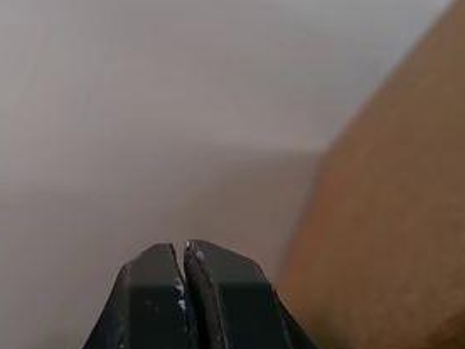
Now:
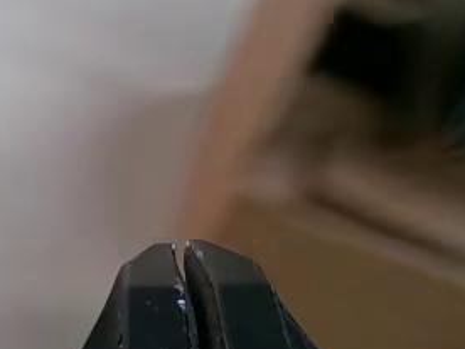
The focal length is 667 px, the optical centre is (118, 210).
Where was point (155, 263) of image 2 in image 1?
on the gripper
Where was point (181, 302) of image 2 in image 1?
on the gripper
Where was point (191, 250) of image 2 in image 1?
on the gripper
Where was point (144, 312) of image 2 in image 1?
on the gripper
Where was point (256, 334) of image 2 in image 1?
on the gripper
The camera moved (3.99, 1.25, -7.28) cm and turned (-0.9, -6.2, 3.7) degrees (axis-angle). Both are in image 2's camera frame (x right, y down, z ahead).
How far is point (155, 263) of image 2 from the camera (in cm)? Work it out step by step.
Same point in image 1: it moves with the camera, so can't triangulate
Depth by eye: about 8.1 cm
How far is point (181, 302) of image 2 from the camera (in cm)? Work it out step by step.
Same point in image 1: it moves with the camera, so can't triangulate
Depth by eye: about 7.2 cm
